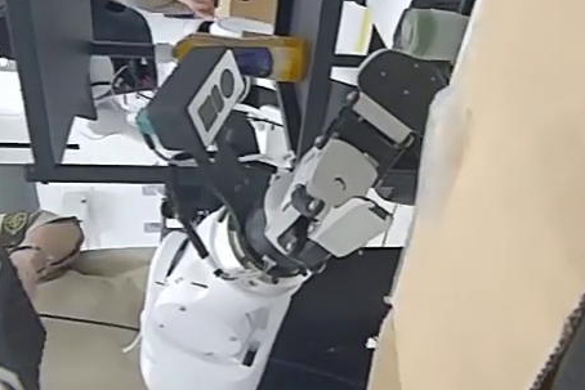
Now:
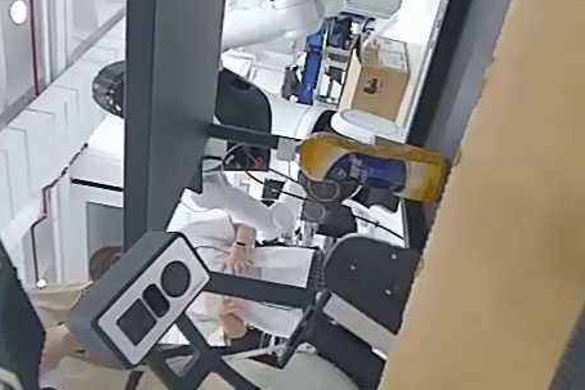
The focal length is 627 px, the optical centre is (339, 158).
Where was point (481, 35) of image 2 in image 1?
out of view
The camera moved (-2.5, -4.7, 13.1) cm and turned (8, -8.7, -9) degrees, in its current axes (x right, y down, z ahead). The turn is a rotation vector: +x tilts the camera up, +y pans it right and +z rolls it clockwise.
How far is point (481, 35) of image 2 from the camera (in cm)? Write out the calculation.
Match in image 1: out of view, so can't triangulate
Estimated depth ≈ 67.9 cm
